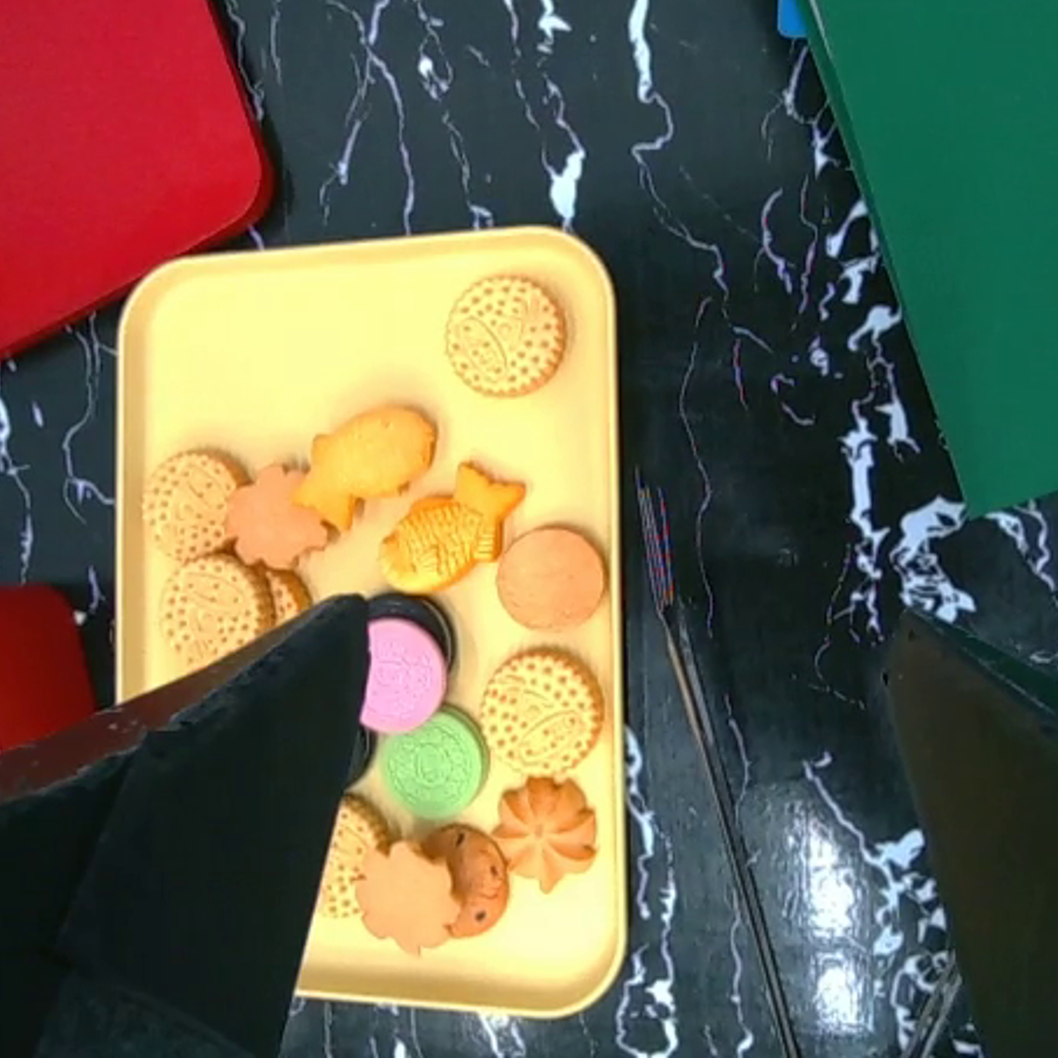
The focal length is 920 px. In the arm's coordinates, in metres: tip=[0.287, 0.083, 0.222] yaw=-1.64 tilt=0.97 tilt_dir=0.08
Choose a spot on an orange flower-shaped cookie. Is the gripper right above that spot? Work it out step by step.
Orange flower-shaped cookie: pixel (550, 830)
Spot straight below the gripper: (738, 599)
Gap right in the picture ≈ -0.072 m
Gap up in the picture ≈ -0.087 m
Picture right, in the arm's axes = (cos(yaw), sin(yaw)) = (cos(-1.64), sin(-1.64)) = (-0.069, -0.998)
Picture up, in the arm's axes = (-sin(yaw), cos(yaw)) = (0.998, -0.069)
Move = gap right × picture right + gap up × picture up = -0.072 × (-0.069, -0.998) + (-0.087) × (0.998, -0.069) = (-0.082, 0.078) m
Goal = tip + move = (0.287, 0.083) + (-0.082, 0.078) = (0.205, 0.161) m
Length of the move = √((-0.082)² + 0.078²) = 0.113 m
Lined up (within 0.02 m)? 0.113 ≥ 0.02, so no
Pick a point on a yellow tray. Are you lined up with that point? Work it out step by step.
Yellow tray: pixel (253, 351)
Spot straight below the gripper: (738, 599)
Gap right in the picture ≈ -0.205 m
Gap up in the picture ≈ 0.107 m
Picture right, in the arm's axes = (cos(yaw), sin(yaw)) = (cos(-1.64), sin(-1.64)) = (-0.069, -0.998)
Picture up, in the arm's axes = (-sin(yaw), cos(yaw)) = (0.998, -0.069)
Move = gap right × picture right + gap up × picture up = -0.205 × (-0.069, -0.998) + 0.107 × (0.998, -0.069) = (0.121, 0.197) m
Goal = tip + move = (0.287, 0.083) + (0.121, 0.197) = (0.408, 0.280) m
Length of the move = √(0.121² + 0.197²) = 0.231 m
Lined up (within 0.02 m)? 0.231 ≥ 0.02, so no
